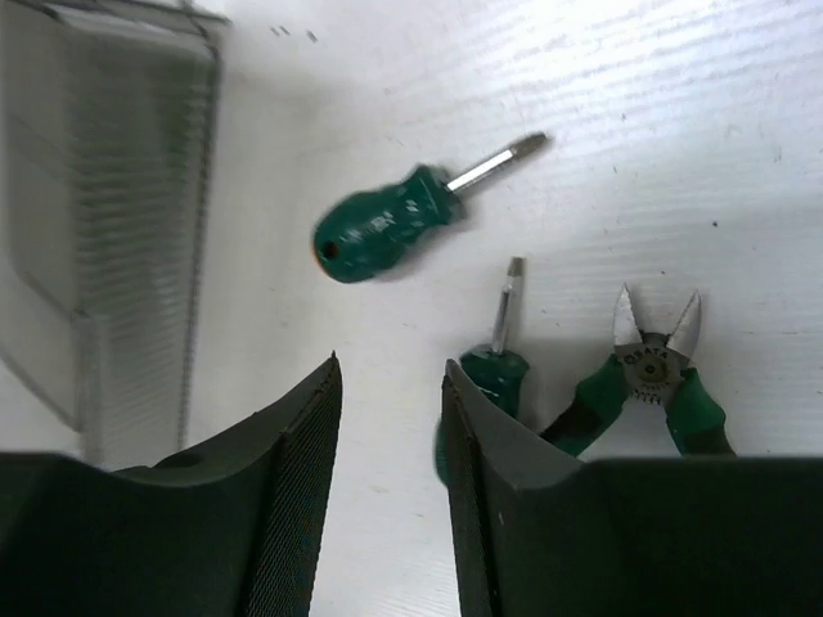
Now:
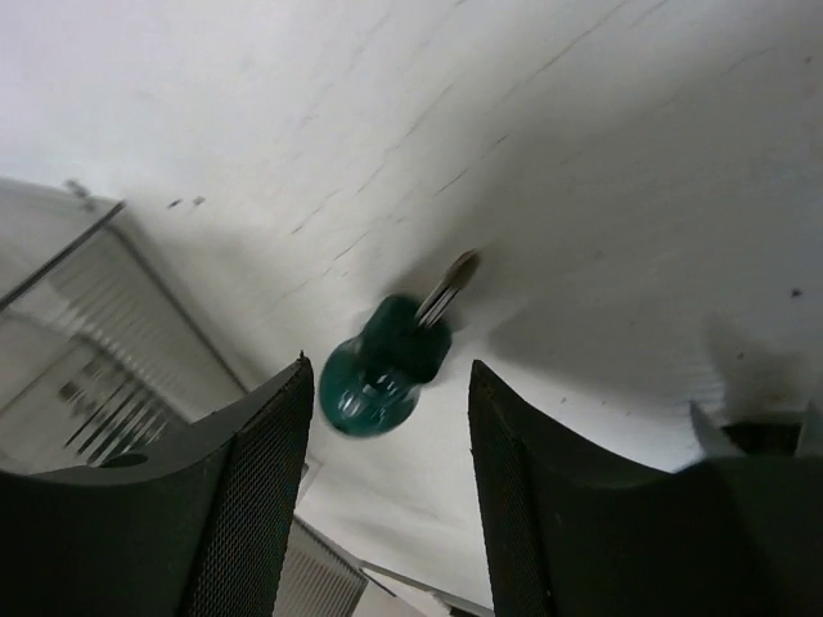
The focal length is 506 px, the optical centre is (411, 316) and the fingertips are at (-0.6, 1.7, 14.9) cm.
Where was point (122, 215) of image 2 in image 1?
[218, 30]
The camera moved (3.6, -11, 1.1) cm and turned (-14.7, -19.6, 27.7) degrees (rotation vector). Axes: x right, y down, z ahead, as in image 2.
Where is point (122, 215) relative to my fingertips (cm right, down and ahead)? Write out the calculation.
Same point in image 1: (218, 30)
Lens distortion: small
With the camera's turn undone = (218, 30) rotated by (14.7, 19.6, -27.7) degrees = (235, -23)
Shift in y = -23 − 215 = -238 px
Pixels from centre = -23 − 316 = -339 px
Depth = (focal length × move down − pixels from centre × move ahead) ÷ shift = (506 × (-11) − (-339) × 1.1) ÷ (-238) = (-5566 − (-372.9)) ÷ (-238) = -5193.1 ÷ (-238) = 21.8 cm
Right of the camera ≈ -12.6 cm
Down from the camera ≈ -4.4 cm
From the fingertips = (right, down, depth) − fingertips = (-12.6, -4.4, 21.8) − (-0.6, 1.7, 14.9) = (-12.0, -6.1, 6.9) cm
Between the fingers? no
